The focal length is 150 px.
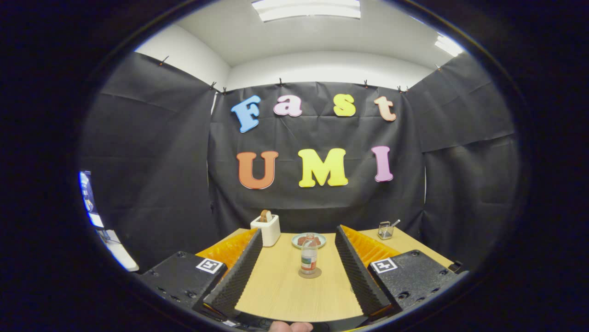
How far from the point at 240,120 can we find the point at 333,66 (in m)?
1.370

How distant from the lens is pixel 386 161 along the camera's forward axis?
1048mm

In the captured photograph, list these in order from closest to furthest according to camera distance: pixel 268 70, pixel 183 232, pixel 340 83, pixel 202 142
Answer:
pixel 183 232
pixel 202 142
pixel 340 83
pixel 268 70

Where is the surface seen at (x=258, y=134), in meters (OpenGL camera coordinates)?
(-0.317, 0.338, -1.140)

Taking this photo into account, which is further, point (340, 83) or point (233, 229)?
point (340, 83)

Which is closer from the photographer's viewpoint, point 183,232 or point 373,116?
point 183,232

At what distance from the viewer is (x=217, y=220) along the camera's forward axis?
105.9 centimetres

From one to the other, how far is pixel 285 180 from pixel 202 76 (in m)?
1.939

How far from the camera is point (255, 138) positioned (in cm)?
113.8

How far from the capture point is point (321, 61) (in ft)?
4.665

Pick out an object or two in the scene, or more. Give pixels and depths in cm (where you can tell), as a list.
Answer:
- pale wooden table (280, 295)
- bread slice (266, 216): 82.0 cm
- plastic bottle (309, 254): 48.3 cm
- round brown coaster (309, 273): 49.2 cm
- small wire basket (385, 230)

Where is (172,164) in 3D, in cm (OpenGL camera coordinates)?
(-87.7, 6.1, -77.7)

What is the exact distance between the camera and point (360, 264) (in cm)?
7.7

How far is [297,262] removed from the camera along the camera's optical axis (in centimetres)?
59.2

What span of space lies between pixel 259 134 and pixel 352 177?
805mm

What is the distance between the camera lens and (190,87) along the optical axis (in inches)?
32.19

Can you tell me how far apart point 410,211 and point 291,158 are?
45.01 inches

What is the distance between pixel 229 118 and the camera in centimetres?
117.0
